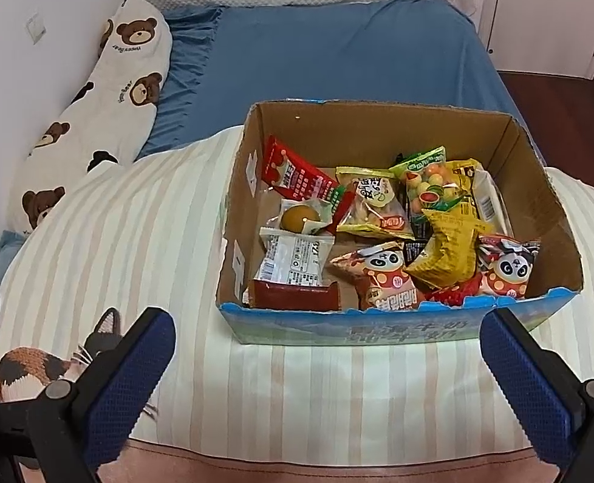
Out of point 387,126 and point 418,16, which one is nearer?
point 387,126

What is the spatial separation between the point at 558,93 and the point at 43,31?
7.876 feet

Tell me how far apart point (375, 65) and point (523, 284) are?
0.994 metres

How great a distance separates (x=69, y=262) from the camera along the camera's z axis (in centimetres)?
43.4

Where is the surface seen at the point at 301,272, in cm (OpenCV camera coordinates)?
(0.4, 3.2, 38.3)

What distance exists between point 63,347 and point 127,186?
25.2 cm

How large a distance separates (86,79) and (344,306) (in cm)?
130.9

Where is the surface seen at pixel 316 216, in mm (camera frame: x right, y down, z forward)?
(22, -28, 422)

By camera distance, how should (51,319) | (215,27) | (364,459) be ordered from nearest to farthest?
(364,459)
(51,319)
(215,27)

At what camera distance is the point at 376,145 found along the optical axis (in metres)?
0.451

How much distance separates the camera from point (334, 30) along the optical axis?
1233mm

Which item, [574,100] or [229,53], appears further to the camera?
[574,100]

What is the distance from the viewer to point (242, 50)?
1230 millimetres

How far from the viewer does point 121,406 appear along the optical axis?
0.080 m

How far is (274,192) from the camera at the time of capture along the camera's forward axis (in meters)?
0.470

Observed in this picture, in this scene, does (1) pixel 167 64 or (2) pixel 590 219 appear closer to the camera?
(2) pixel 590 219

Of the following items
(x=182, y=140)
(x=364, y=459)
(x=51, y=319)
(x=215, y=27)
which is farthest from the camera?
(x=215, y=27)

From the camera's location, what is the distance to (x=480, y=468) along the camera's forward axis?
30.5 centimetres

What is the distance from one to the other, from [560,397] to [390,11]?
156.6 centimetres

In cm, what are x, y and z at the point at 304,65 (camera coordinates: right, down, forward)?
(2.0, -58.5, 115.4)

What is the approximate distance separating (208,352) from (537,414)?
1.148ft

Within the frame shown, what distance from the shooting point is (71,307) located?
407 millimetres

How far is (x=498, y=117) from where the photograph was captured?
39.8 centimetres
